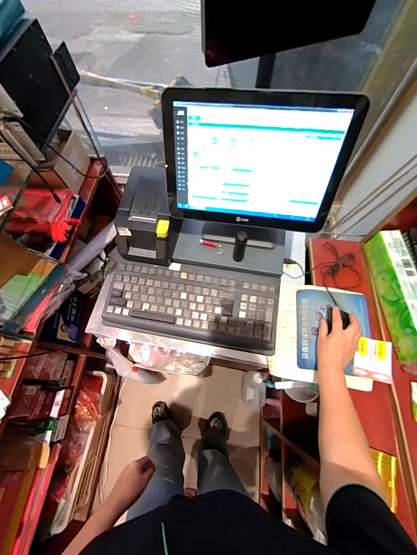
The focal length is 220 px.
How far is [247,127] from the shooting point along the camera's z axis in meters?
0.354

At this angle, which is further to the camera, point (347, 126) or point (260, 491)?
point (260, 491)

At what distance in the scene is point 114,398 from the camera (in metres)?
1.167

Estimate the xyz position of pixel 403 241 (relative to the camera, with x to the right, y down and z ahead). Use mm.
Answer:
(498, -91, 583)

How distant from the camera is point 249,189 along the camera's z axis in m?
0.410

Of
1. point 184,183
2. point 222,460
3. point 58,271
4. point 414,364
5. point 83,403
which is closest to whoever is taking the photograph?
point 184,183

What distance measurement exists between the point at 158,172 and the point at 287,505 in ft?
3.361

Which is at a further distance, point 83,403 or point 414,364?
point 83,403

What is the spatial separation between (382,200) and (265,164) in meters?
0.485

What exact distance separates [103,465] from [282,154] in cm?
147.4

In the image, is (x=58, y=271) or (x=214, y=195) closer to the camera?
(x=214, y=195)

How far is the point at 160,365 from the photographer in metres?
0.722

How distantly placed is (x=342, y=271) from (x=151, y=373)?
75.4 cm

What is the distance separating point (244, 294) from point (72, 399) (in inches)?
32.75

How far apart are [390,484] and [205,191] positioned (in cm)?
67.4

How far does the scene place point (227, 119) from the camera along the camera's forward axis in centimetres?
35.2

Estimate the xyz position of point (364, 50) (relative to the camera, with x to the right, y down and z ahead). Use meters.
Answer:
(0.407, -0.594, 0.611)

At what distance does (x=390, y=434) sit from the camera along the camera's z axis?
0.479 meters

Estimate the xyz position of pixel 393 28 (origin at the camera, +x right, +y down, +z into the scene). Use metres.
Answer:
(0.512, -0.689, 0.651)

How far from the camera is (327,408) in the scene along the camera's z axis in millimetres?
426

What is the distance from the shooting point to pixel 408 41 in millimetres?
647

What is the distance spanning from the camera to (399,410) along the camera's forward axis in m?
0.482

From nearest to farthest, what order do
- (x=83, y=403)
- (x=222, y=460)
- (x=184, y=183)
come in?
1. (x=184, y=183)
2. (x=222, y=460)
3. (x=83, y=403)
